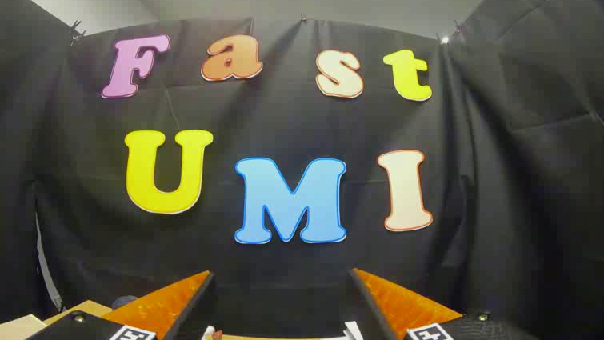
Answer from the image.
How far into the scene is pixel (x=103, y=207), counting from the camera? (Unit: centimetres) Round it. About 76 centimetres.
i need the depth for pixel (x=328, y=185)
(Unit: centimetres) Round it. About 86 centimetres.
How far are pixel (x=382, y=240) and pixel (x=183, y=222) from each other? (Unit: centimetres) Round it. About 67 centimetres.
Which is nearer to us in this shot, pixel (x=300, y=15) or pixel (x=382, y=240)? Pixel (x=382, y=240).
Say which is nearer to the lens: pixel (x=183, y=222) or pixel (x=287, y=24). Pixel (x=183, y=222).
